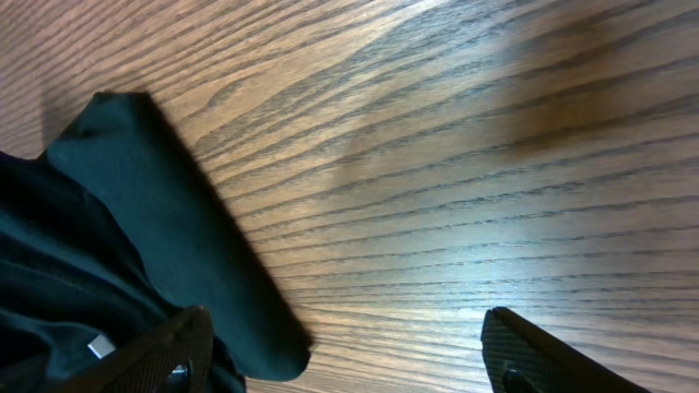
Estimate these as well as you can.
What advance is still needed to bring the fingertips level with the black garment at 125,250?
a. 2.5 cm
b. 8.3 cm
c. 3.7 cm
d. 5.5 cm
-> b
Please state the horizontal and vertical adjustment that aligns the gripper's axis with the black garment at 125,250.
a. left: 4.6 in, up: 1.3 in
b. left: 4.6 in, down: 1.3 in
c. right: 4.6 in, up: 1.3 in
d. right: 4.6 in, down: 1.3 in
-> b
